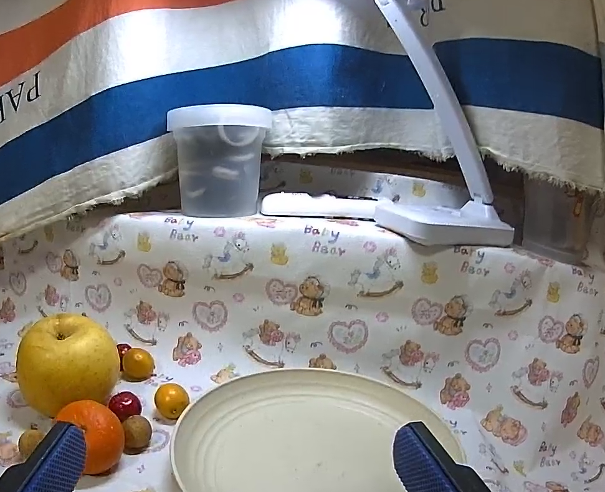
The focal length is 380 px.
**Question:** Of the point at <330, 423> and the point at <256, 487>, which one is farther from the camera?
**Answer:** the point at <330, 423>

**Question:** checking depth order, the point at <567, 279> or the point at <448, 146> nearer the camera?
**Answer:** the point at <567, 279>

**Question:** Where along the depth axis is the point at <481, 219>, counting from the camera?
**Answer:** 34.2 centimeters

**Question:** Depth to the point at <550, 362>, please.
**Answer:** 29.7 centimeters

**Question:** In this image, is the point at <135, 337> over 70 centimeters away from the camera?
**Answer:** nope

